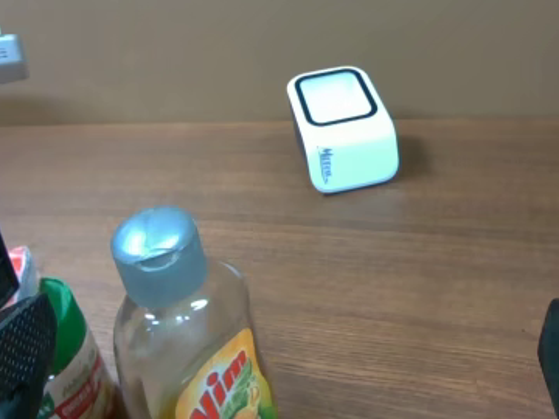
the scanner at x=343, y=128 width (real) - 9.2cm
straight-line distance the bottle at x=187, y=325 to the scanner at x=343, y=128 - 32.5cm
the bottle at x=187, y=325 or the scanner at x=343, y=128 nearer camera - the bottle
